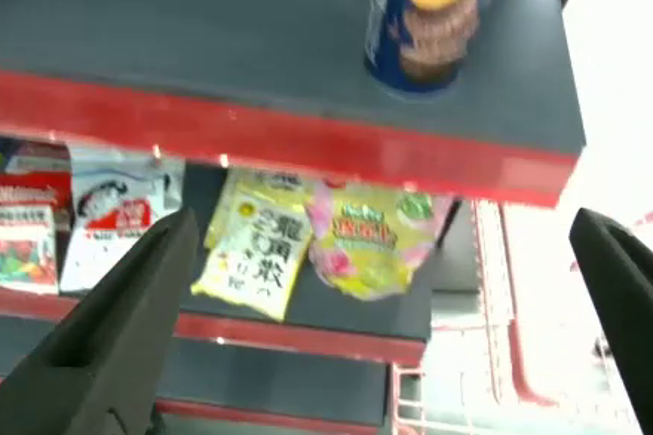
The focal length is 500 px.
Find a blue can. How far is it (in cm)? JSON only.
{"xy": [416, 39], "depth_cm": 27.2}
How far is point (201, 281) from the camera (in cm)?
66.1
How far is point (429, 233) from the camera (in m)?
0.566
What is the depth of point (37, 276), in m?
0.661
